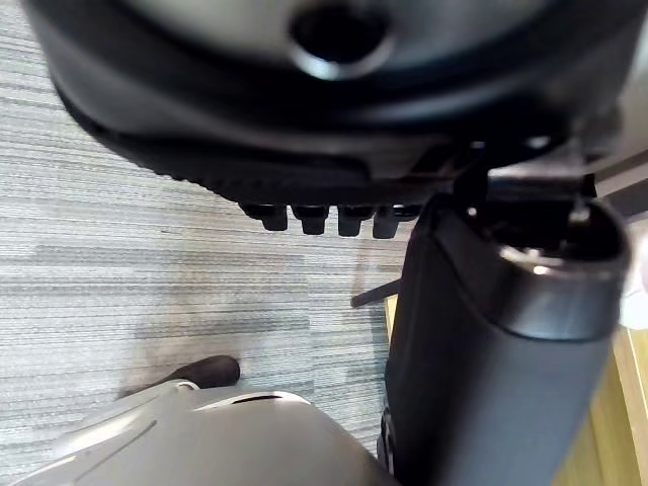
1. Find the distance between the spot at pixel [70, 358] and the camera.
428 mm.
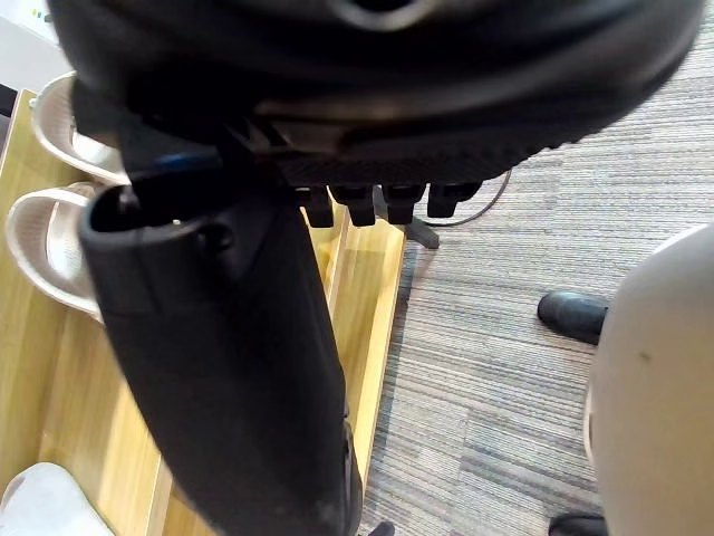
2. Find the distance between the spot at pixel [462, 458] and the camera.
548 mm.
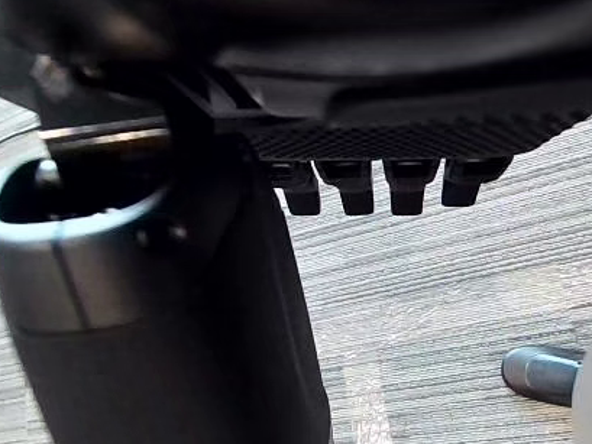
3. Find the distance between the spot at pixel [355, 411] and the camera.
565 mm.
